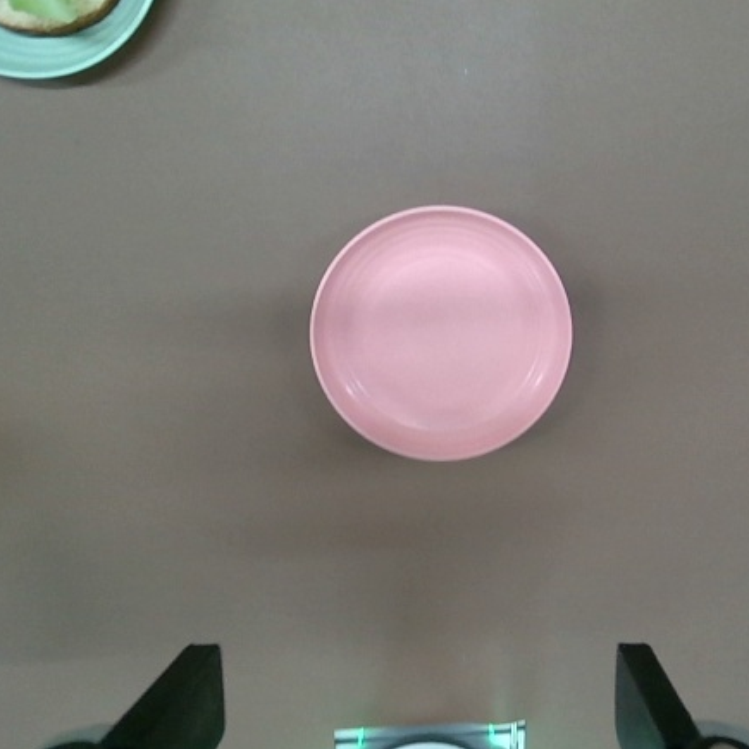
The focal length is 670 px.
In the approach direction, what's the distance between the fingertips and the pink plate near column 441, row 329?
15 inches.
Please report the up or down distance, in the wrist camera image, between the gripper's pointing line and the pink plate.
4 inches up.
